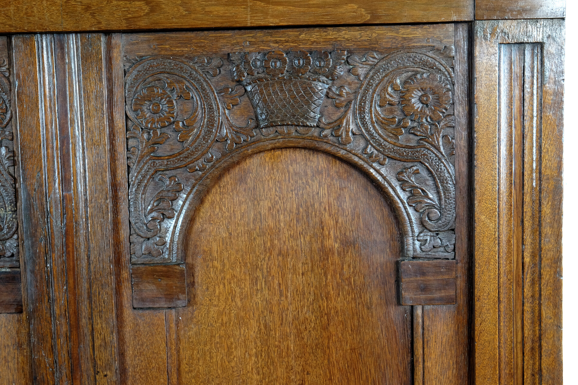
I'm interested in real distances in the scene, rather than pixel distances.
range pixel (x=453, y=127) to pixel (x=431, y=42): 9.5 cm.
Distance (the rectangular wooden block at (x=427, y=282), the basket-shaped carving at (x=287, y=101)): 25.4 cm.
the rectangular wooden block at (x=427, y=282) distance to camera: 62.8 cm.
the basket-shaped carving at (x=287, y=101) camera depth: 61.9 cm.
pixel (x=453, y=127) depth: 62.0 cm.
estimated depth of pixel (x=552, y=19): 59.9 cm.
